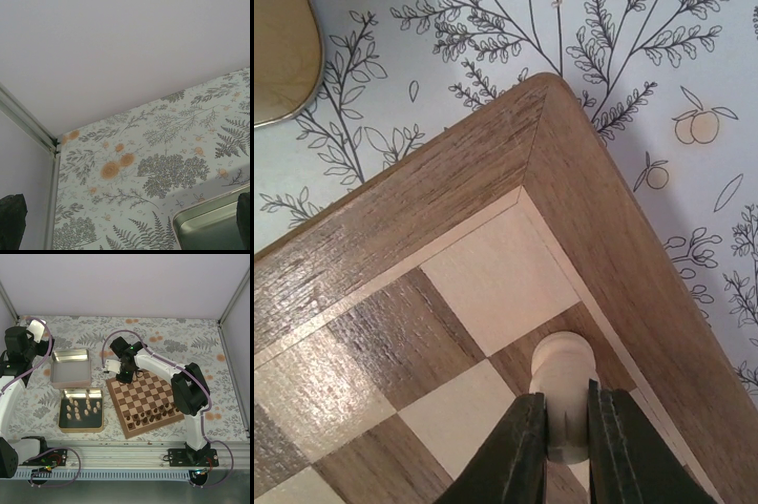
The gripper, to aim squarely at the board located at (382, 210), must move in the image up.
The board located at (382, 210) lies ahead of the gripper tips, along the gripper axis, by 32mm.
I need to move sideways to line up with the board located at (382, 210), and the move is 48mm to the left.
